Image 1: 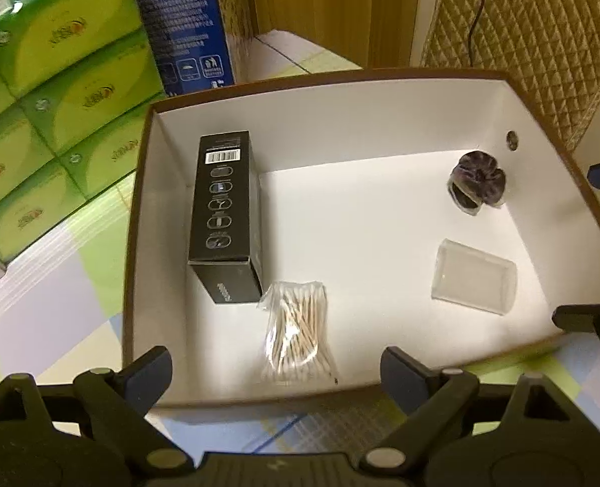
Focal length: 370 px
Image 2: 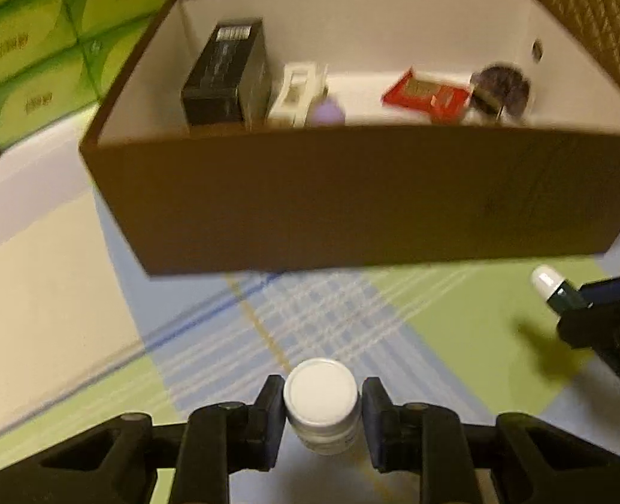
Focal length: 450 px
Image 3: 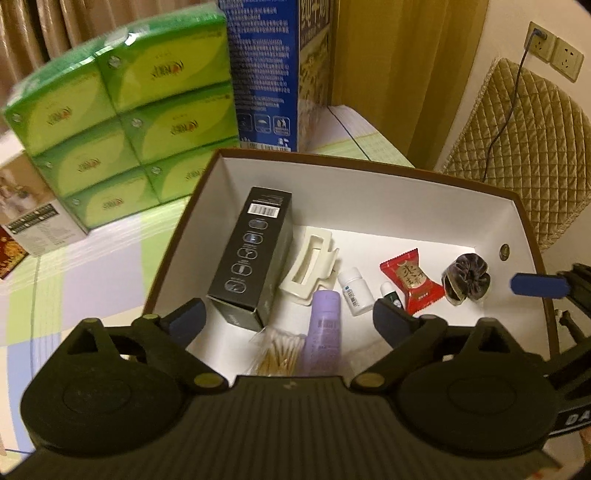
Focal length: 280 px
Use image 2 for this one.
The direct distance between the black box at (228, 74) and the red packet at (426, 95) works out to 0.17 metres.
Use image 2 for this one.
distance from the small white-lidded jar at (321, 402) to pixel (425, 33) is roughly 0.38 metres
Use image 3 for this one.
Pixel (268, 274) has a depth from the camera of 0.23 metres.
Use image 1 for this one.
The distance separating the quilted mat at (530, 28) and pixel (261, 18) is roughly 0.53 metres.
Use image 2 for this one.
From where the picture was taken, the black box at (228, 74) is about 0.30 metres away.
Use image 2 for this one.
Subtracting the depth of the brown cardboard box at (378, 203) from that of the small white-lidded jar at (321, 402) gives -0.11 metres.
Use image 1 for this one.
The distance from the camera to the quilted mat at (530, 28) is 0.55 metres.
